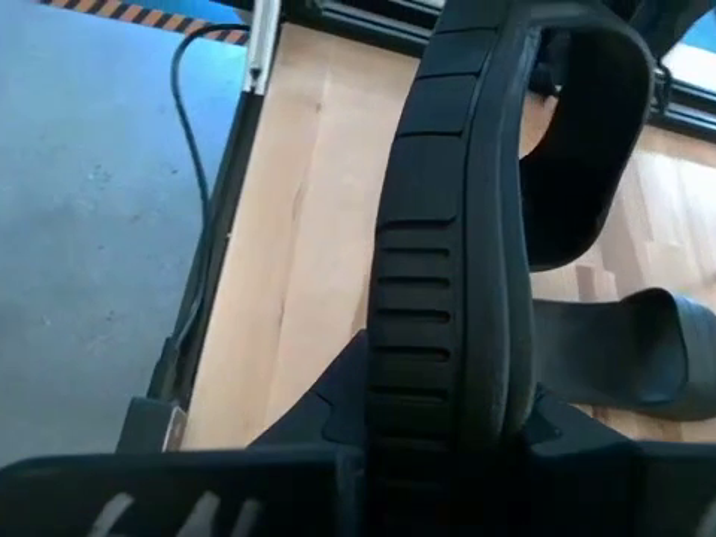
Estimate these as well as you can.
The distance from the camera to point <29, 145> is 1274 mm.
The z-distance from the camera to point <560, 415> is 68 mm.
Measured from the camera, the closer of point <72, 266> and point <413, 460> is point <413, 460>.
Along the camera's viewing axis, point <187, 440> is 313 mm out.
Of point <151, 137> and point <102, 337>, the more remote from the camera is point <151, 137>.
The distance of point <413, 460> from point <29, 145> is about 1524 mm.
